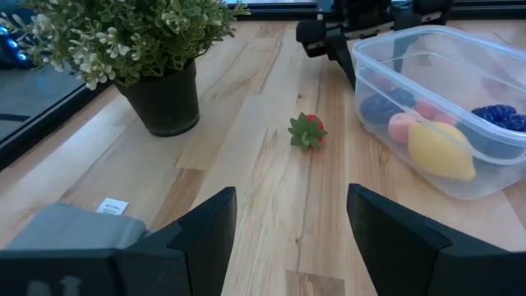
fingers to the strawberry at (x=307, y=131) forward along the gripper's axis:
0.16 metres
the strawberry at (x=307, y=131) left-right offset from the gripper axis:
right by 0.03 metres
